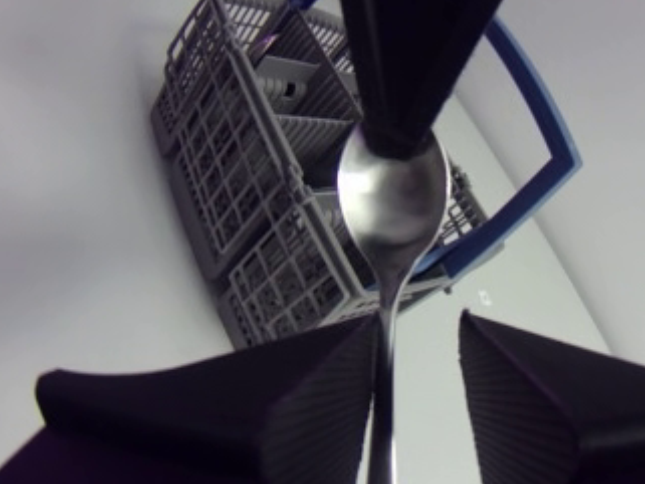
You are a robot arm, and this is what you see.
Checking point column 633, row 43 against point column 41, row 254, the farther from the camera turns out to be point column 633, row 43.
Comparing point column 113, row 127 with point column 228, row 139, the object at greater depth is point column 113, row 127.
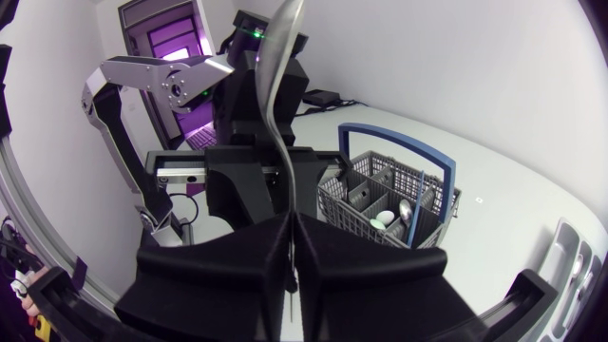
Checking point column 432, row 213 against point column 437, row 47, the farther from the camera turns out to be point column 437, row 47.
Comparing point column 261, row 238 with point column 385, row 181, the object at greater depth is point column 385, row 181.
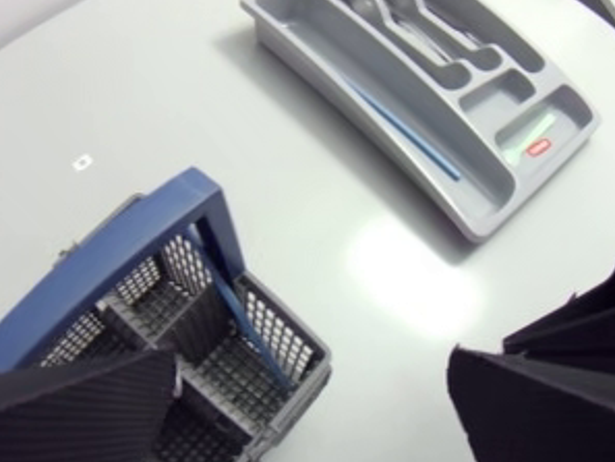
Checking point column 609, row 114 against point column 27, row 85, the farther from the camera turns out to be point column 609, row 114.
Comparing point column 235, row 355 with point column 237, row 125, the object at greater depth is point column 237, row 125.
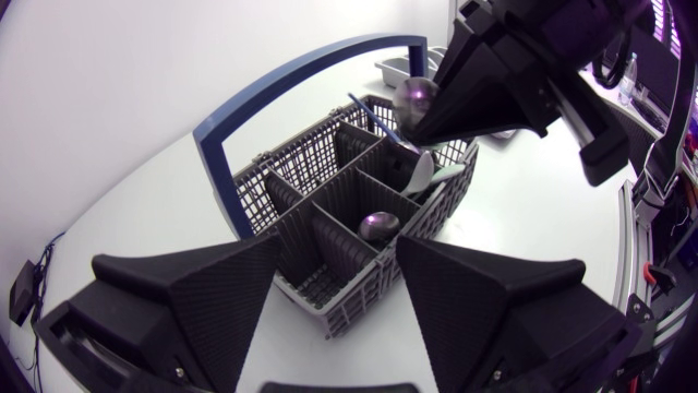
Checking point column 206, row 110 against point column 164, row 331, the farther from the camera turns out to be point column 206, row 110.
Comparing point column 152, row 164 with point column 392, row 266, the object at greater depth is point column 152, row 164.
